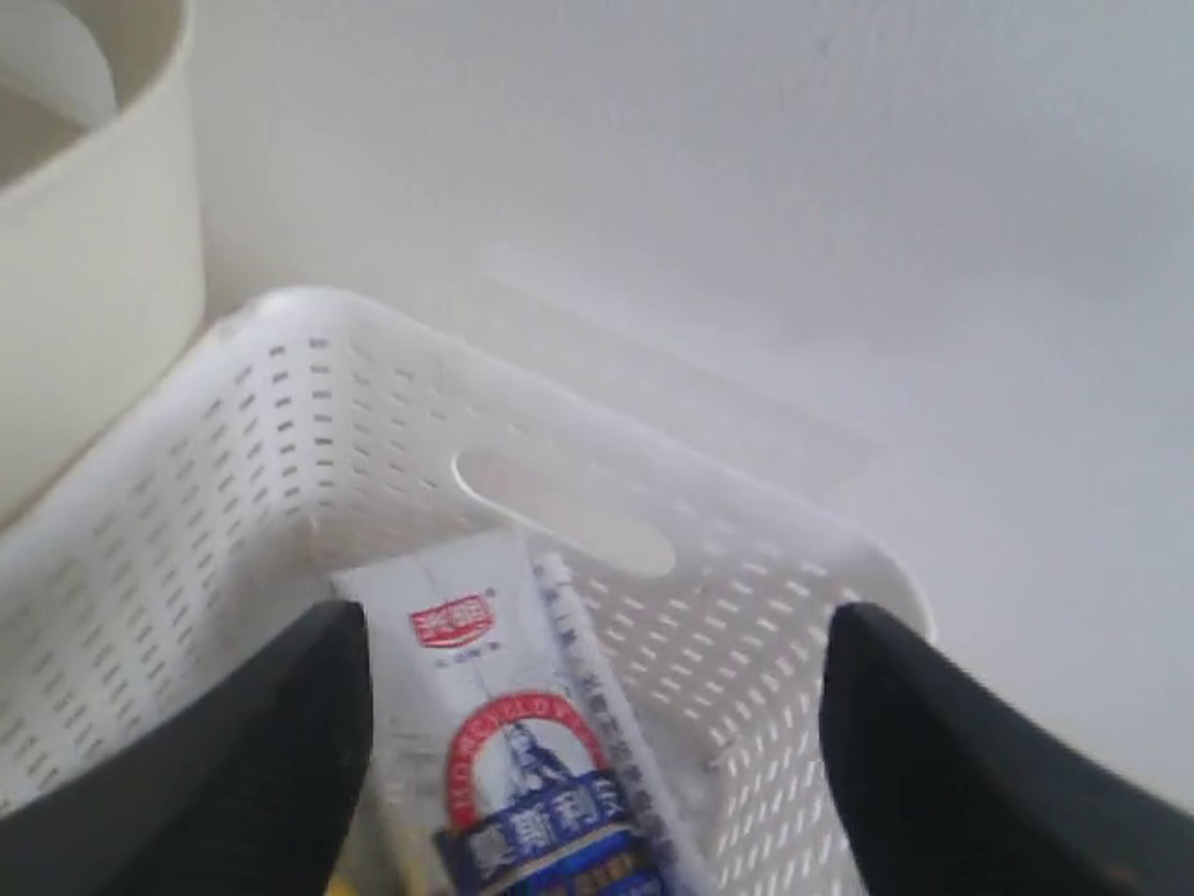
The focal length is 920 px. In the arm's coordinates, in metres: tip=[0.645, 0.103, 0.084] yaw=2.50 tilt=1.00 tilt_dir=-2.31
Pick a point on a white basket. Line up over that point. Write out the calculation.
White basket: at (308, 434)
Where the gripper would land: (540, 796)
Gap right in the image ≈ -0.056 m
Gap up in the image ≈ 0.075 m
Image right, in the arm's axes = (cos(yaw), sin(yaw)) = (cos(2.50), sin(2.50)) = (-0.801, 0.598)
Image up, in the arm's axes = (-sin(yaw), cos(yaw)) = (-0.598, -0.801)
Move = gap right * image right + gap up * image up = -0.056 * (-0.801, 0.598) + 0.075 * (-0.598, -0.801) = (0.000, -0.094) m
New position = tip + move = (0.645, 0.103) + (0.000, -0.094) = (0.645, 0.009) m
Distance to move = sqrt(0.000^2 + (-0.094)^2) = 0.094 m
Lined up before moving (within 0.02 m)? 0.094 >= 0.02, so no
